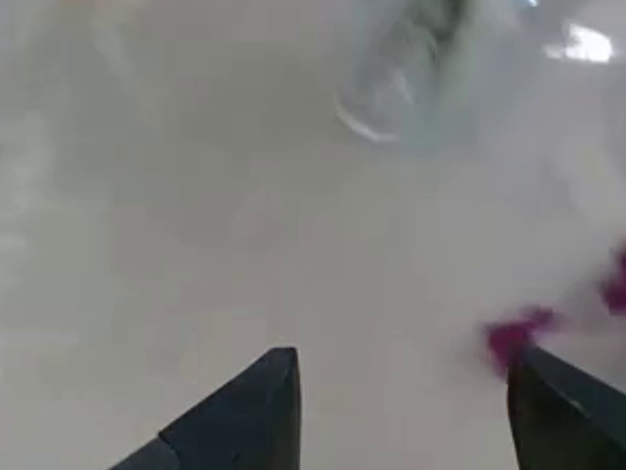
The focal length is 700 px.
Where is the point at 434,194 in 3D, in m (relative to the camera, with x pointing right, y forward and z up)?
(0.055, 0.311, 0.018)

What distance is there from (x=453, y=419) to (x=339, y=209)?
0.316 feet

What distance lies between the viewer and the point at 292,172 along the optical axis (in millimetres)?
292

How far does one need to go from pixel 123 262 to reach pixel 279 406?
17.7 cm

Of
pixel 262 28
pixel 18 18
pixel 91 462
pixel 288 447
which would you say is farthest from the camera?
pixel 262 28

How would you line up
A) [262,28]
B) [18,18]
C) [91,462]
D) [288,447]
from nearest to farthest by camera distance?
[288,447] < [91,462] < [18,18] < [262,28]

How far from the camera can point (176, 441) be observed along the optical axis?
7.4 centimetres

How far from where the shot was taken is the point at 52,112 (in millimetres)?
271

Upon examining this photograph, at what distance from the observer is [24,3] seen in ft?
0.96

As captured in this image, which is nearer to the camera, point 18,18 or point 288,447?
point 288,447

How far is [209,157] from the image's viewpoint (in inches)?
11.13

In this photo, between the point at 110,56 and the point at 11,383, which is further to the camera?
the point at 110,56

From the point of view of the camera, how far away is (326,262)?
0.28m

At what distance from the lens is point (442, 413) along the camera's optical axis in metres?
0.26

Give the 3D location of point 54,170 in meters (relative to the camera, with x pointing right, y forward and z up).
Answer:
(-0.094, 0.259, 0.023)

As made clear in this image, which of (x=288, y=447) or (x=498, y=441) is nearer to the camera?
(x=288, y=447)

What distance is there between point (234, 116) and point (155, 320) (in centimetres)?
9.8

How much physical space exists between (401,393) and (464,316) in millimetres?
47

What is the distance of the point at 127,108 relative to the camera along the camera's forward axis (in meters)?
0.28

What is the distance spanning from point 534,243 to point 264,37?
0.512 feet

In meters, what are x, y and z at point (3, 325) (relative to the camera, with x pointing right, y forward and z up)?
(-0.100, 0.227, -0.029)

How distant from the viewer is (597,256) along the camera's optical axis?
323mm
